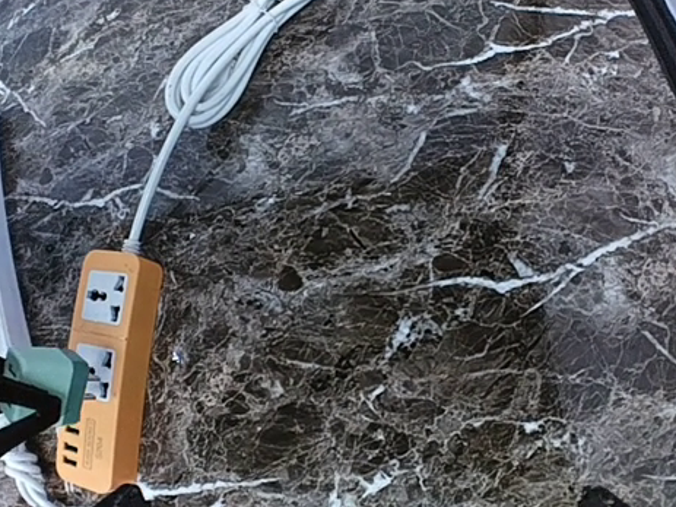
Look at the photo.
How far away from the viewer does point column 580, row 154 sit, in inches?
Approximately 11.7 in.
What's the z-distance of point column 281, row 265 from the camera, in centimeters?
I'd say 31.7 cm.
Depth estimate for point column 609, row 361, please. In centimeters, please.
26.1 cm.
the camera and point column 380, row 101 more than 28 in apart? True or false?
False
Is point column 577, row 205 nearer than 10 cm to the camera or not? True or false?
False
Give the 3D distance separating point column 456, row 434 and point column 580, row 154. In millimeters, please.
About 194 mm, straight-line.
